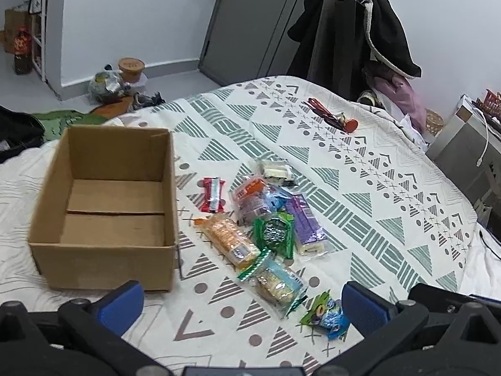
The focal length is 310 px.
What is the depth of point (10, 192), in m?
0.345
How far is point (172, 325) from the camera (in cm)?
30.5
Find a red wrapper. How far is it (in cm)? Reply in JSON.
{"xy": [214, 198], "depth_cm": 44.0}
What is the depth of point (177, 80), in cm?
160.4
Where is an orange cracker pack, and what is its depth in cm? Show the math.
Position in the image: (233, 240)
Edge pixels: (207, 217), (251, 264)
Span in pixels = √((251 − 207)² + (264 − 217)²) = 64 px
True span ≈ 8.4 cm
Depth = focal length × true span / span in pixels = 310 × 8.4 / 64 = 40.7 cm
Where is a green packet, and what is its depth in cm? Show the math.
Position in the image: (274, 234)
Edge pixels: (251, 235), (294, 235)
Span in pixels = 294 − 251 = 43 px
True span ≈ 5.8 cm
Depth = focal length × true span / span in pixels = 310 × 5.8 / 43 = 41.8 cm
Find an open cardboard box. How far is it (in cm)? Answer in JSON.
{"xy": [104, 261], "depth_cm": 26.8}
